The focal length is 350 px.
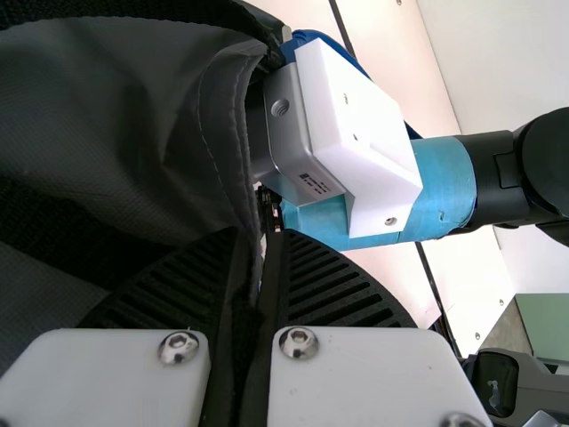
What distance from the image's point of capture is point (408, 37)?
0.695 metres

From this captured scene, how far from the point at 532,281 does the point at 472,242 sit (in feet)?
0.643

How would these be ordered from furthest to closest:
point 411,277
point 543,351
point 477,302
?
point 543,351
point 477,302
point 411,277

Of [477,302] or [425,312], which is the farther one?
[477,302]

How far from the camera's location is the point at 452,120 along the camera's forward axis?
74.9 centimetres

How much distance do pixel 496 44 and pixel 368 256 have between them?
51.6 cm

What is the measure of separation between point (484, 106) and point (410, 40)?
0.682ft

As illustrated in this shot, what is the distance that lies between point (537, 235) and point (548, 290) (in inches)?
4.98

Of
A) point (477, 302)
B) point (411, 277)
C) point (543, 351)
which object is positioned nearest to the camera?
point (411, 277)

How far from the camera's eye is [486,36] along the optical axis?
2.217 feet

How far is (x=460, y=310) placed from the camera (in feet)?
2.036

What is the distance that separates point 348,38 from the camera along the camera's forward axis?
56.9cm

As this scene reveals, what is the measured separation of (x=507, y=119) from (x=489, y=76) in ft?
0.312

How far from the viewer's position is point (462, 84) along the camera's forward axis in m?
0.736

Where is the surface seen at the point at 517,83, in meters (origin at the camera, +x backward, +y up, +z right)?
(-0.662, 0.241, 0.450)

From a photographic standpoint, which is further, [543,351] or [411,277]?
[543,351]

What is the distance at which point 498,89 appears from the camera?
690 millimetres

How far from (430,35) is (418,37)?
0.052m

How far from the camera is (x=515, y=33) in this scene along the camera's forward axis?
641 mm

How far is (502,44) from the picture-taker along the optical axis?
661 mm

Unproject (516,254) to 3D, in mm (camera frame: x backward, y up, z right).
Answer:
(-763, -104, 514)

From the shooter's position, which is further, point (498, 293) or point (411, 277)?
point (498, 293)

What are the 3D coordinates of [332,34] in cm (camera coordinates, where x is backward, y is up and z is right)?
(-54.7, 27.6, 7.7)
